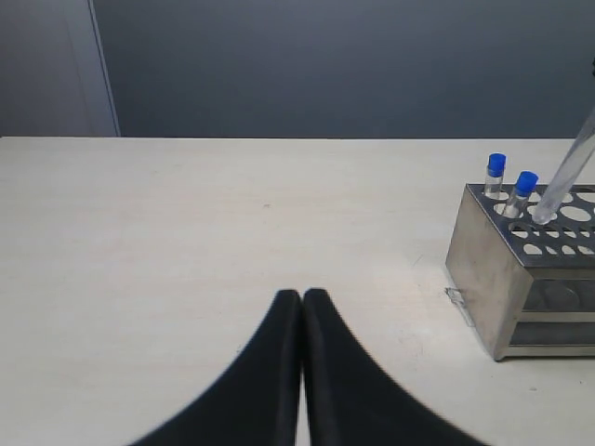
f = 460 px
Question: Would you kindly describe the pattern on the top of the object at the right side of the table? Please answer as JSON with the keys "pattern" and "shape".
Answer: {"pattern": "rows of holes", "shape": "round"}

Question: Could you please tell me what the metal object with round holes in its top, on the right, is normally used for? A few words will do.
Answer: Holding tubes or vials upright

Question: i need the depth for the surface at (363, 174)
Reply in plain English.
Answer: The depth of the surface at (363, 174) is 0.610 m.

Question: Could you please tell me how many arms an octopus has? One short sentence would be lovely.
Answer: An octopus has eight arms.

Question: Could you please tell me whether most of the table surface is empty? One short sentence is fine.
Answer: Yes, most of the table surface is empty.

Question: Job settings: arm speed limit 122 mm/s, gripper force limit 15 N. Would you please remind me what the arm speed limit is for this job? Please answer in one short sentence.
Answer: The arm speed limit is 122 mm/s.

